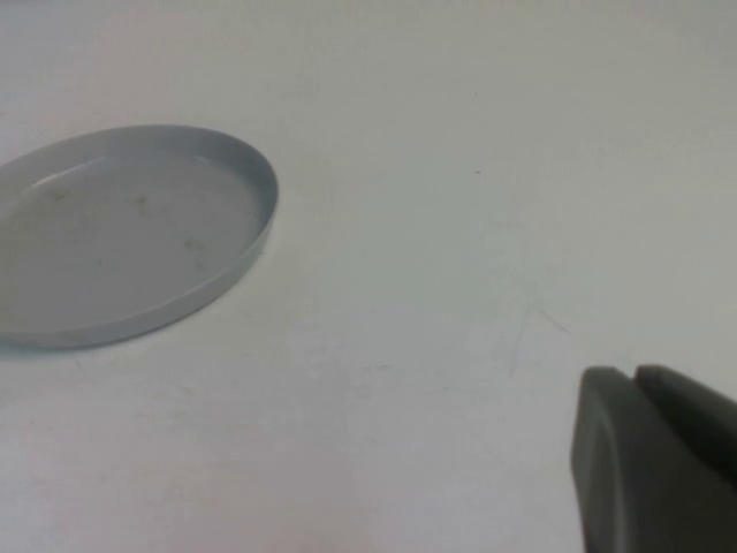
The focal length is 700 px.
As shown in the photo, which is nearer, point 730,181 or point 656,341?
point 656,341

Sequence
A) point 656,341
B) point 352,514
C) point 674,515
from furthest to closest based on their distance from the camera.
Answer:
1. point 656,341
2. point 352,514
3. point 674,515

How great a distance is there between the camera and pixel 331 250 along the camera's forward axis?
1.248 ft

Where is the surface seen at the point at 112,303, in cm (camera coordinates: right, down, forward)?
(-12.8, 0.6, 35.4)

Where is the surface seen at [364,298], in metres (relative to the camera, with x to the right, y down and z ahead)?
(-0.001, 0.004, 0.350)

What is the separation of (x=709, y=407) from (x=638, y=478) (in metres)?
0.03

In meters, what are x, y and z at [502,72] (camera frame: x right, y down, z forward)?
(0.103, -0.166, 0.533)

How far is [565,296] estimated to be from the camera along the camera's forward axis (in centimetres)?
34.3

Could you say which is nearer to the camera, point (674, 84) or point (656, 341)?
point (656, 341)

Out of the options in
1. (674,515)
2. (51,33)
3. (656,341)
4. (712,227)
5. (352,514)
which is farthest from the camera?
(51,33)

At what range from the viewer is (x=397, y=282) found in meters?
0.36

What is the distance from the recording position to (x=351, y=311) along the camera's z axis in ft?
1.13

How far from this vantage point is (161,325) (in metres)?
0.34

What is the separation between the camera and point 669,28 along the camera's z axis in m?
0.58

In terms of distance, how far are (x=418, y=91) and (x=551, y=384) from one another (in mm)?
288

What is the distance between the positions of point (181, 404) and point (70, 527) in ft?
0.21

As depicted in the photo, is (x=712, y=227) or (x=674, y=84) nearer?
(x=712, y=227)

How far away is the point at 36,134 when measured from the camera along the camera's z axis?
49.7 cm

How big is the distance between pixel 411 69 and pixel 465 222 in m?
0.20

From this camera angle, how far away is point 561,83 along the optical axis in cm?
51.3

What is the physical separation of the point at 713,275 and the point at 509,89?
0.23 metres

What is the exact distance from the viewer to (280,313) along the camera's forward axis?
1.131ft

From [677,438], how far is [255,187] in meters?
0.36
